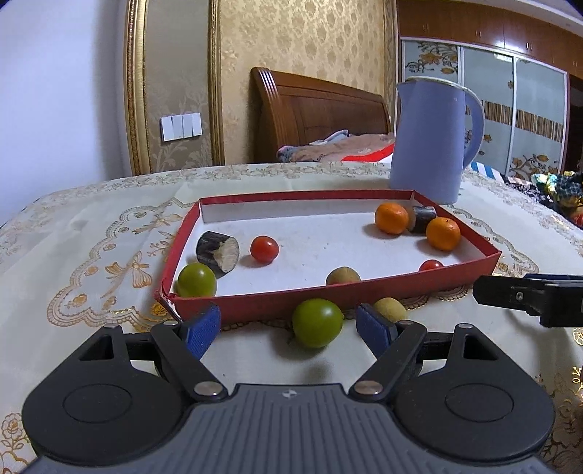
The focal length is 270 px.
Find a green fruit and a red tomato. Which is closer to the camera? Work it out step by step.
Green fruit: at (316, 319), depth ≈ 16.7 cm
Red tomato: at (264, 247), depth ≈ 25.7 cm
Compare the depths: 16.7 < 25.7
Closer: green fruit
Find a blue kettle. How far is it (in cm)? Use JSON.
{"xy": [430, 157], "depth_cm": 41.7}
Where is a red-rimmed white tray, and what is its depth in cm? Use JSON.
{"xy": [323, 231], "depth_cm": 32.5}
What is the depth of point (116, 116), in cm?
72.5
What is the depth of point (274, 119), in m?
1.147
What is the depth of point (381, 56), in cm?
219.3
